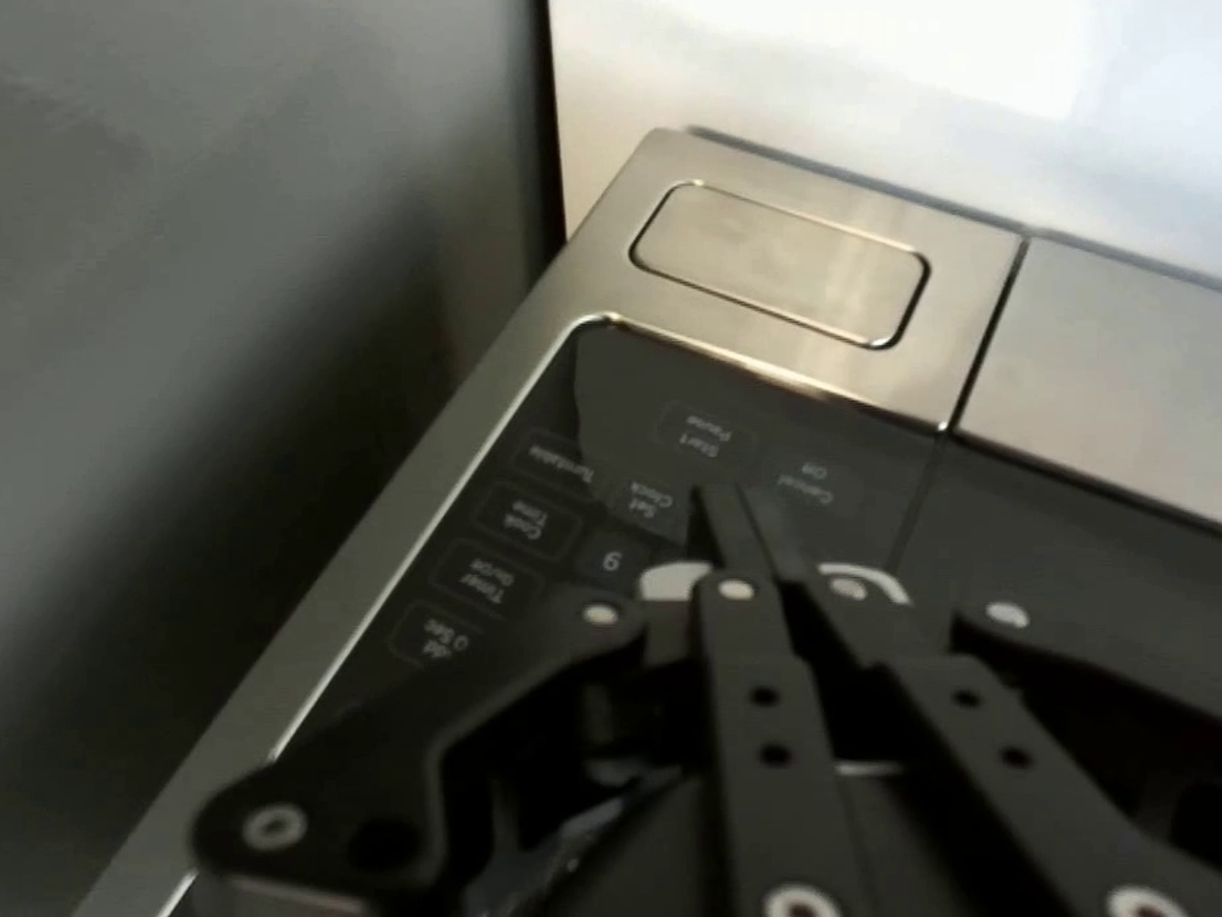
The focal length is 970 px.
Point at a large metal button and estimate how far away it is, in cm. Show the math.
Pixel: (781, 262)
Endpoints: (650, 219), (911, 306)
Apparent size = sqrt((911 - 650)^2 + (306 - 219)^2) = 275 px
Physical size: about 6.4 cm
Depth = focal length * physical size / apparent size = 970 * 6.4 / 275 = 22.6 cm
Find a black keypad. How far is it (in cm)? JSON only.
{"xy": [616, 405], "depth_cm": 20.7}
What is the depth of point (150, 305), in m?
0.21
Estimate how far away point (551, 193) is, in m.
0.33
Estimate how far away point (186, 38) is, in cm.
18.7
